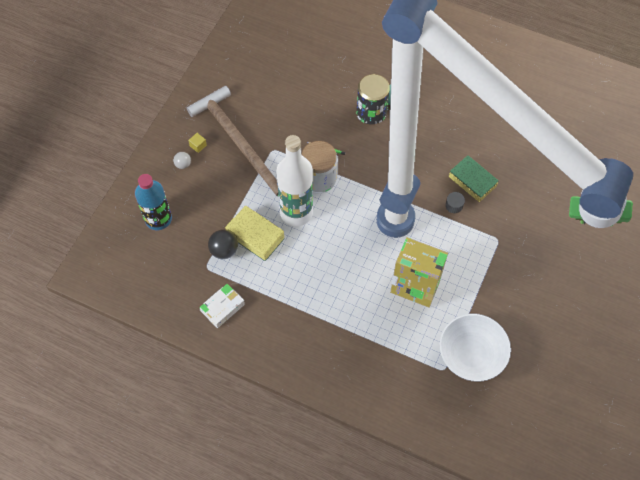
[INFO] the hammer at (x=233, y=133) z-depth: 7.1 feet.
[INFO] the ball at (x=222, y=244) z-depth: 6.5 feet.
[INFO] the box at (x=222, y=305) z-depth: 6.4 feet.
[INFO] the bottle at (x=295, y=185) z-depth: 6.3 feet.
